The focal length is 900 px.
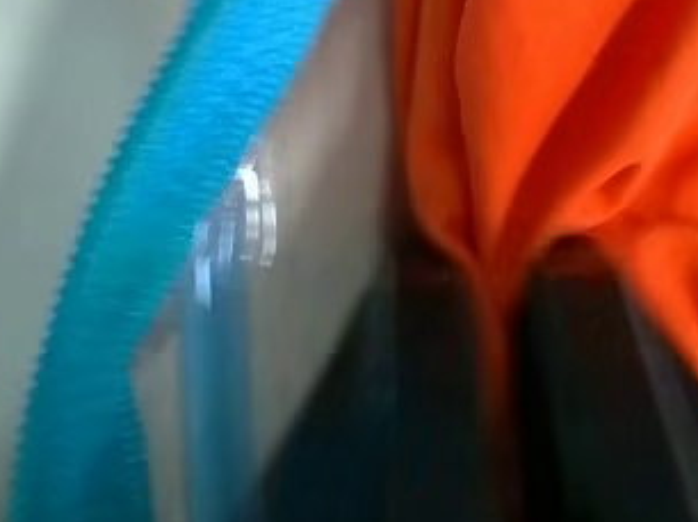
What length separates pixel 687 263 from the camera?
0.338 feet

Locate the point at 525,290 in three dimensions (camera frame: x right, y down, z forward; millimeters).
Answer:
(15, 2, 75)

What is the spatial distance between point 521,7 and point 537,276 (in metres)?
0.03

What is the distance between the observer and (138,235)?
78 mm

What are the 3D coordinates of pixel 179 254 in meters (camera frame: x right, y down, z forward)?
(-0.014, -0.001, 0.078)

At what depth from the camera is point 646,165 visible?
95 mm

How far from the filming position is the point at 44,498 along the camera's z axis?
0.248 feet

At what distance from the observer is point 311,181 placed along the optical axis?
0.281ft

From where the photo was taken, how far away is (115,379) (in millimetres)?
77

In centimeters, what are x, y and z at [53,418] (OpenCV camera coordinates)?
(-2.4, 1.2, 7.6)

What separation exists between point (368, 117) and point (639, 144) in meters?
0.03

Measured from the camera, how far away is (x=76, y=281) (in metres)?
0.08

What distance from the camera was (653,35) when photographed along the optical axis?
94 mm

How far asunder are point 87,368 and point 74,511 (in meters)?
0.01

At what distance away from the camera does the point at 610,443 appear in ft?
0.21

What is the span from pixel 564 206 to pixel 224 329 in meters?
0.03
